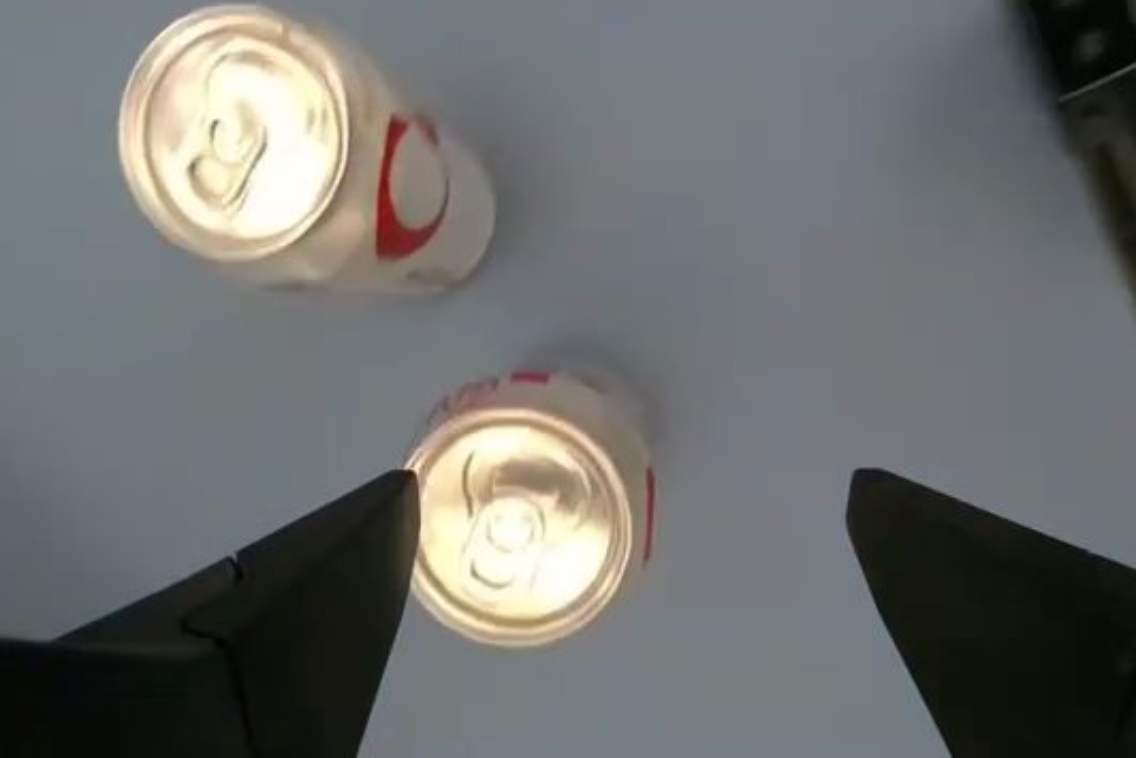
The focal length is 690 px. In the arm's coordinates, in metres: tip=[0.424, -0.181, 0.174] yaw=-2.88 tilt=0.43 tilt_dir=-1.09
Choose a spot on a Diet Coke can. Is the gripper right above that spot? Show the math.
Diet Coke can: pixel (528, 462)
Where the gripper would land: (636, 478)
Gap right in the image ≈ -0.026 m
Gap up in the image ≈ 0.005 m
Image right, in the arm's axes = (cos(yaw), sin(yaw)) = (cos(-2.88), sin(-2.88)) = (-0.966, -0.259)
Image up, in the arm's axes = (-sin(yaw), cos(yaw)) = (0.259, -0.966)
Move = gap right * image right + gap up * image up = -0.026 * (-0.966, -0.259) + 0.005 * (0.259, -0.966) = (0.026, 0.002) m
New position = tip + move = (0.424, -0.181) + (0.026, 0.002) = (0.450, -0.179) m
Distance to move = sqrt(0.026^2 + 0.002^2) = 0.026 m
Lined up (within 0.02 m)? 0.026 >= 0.02, so no
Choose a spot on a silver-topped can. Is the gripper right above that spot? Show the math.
Silver-topped can: pixel (314, 188)
Where the gripper would land: (636, 478)
Gap right in the image ≈ -0.076 m
Gap up in the image ≈ 0.069 m
Image right, in the arm's axes = (cos(yaw), sin(yaw)) = (cos(-2.88), sin(-2.88)) = (-0.966, -0.259)
Image up, in the arm's axes = (-sin(yaw), cos(yaw)) = (0.259, -0.966)
Move = gap right * image right + gap up * image up = -0.076 * (-0.966, -0.259) + 0.069 * (0.259, -0.966) = (0.091, -0.047) m
New position = tip + move = (0.424, -0.181) + (0.091, -0.047) = (0.515, -0.228) m
Distance to move = sqrt(0.091^2 + (-0.047)^2) = 0.102 m
Lined up (within 0.02 m)? 0.102 >= 0.02, so no
